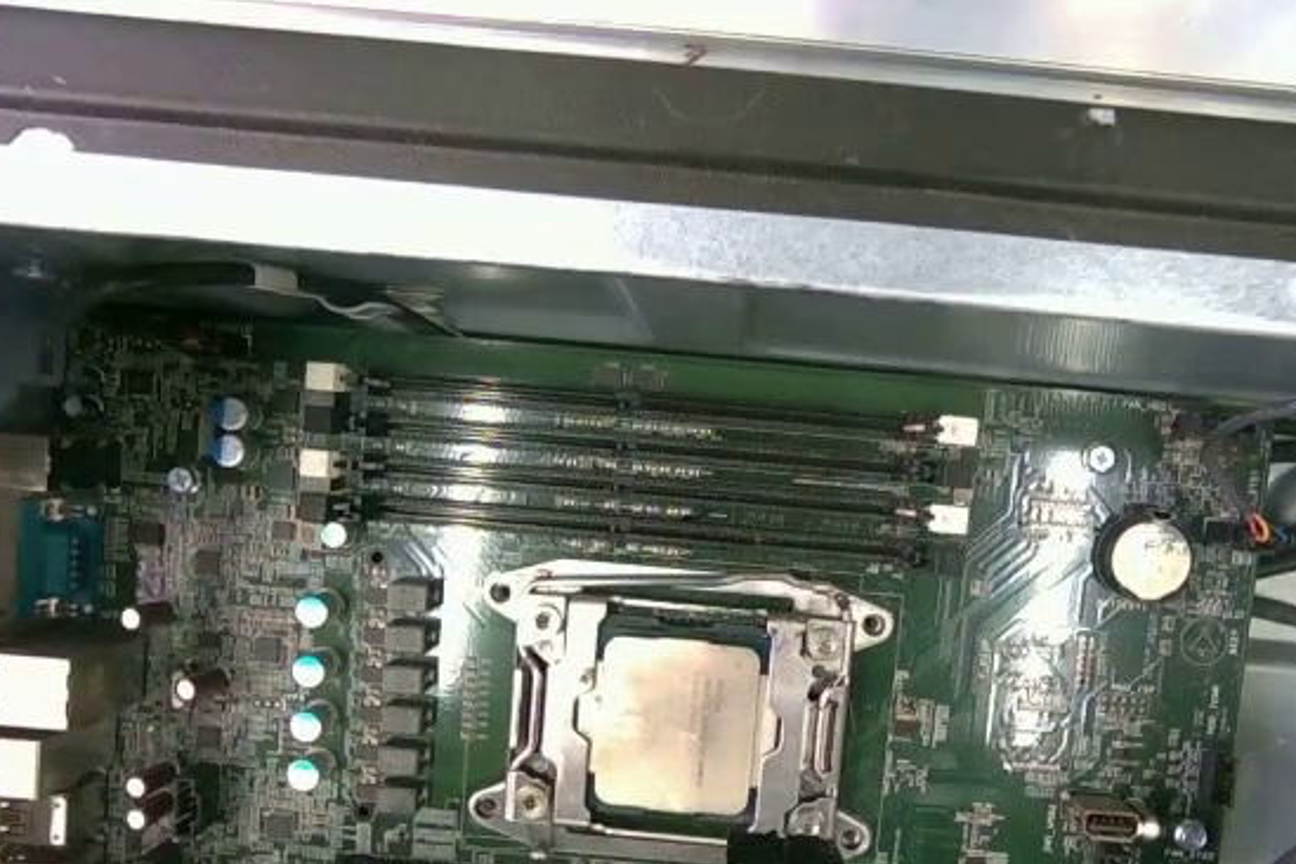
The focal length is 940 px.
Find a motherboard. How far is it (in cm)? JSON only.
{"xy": [499, 624], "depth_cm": 23.9}
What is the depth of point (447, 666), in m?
0.24
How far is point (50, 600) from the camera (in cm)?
23.3
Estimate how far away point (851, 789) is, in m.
0.24
